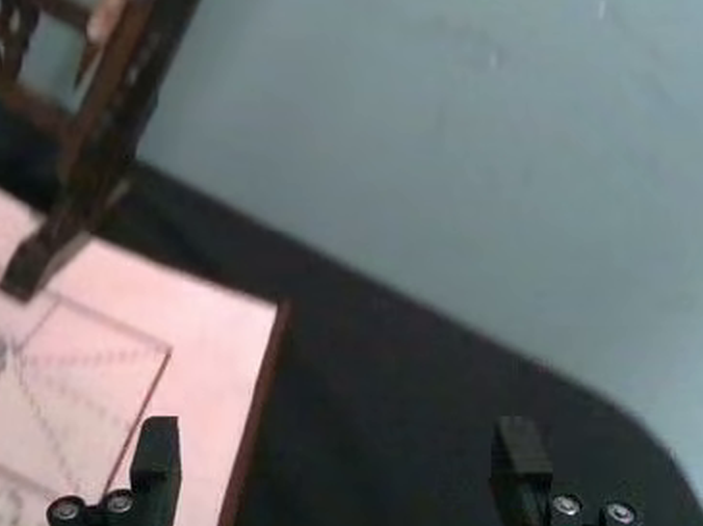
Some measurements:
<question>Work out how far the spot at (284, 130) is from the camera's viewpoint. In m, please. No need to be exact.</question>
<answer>It's roughly 0.45 m from the lens.</answer>
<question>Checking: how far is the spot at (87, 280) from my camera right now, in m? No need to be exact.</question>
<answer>0.33 m from the camera.</answer>
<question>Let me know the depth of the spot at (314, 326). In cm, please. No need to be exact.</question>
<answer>Its depth is about 39 cm.</answer>
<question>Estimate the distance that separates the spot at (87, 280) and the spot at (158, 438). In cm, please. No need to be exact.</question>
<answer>Estimated: 19 cm.</answer>
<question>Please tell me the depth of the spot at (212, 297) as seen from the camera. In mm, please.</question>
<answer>It's 360 mm away.</answer>
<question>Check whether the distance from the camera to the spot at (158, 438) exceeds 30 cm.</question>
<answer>no</answer>
